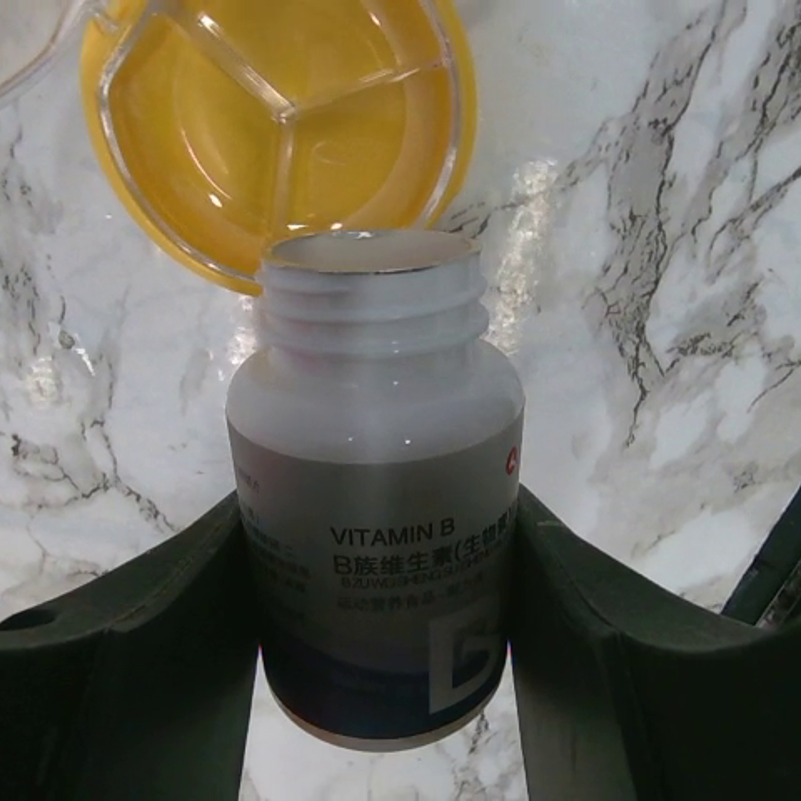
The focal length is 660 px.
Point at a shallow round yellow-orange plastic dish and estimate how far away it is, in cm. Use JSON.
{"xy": [254, 124], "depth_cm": 13.4}
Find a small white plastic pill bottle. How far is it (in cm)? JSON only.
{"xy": [376, 416], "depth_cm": 9.0}
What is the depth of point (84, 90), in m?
0.120
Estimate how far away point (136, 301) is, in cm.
15.8
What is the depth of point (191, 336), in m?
0.163
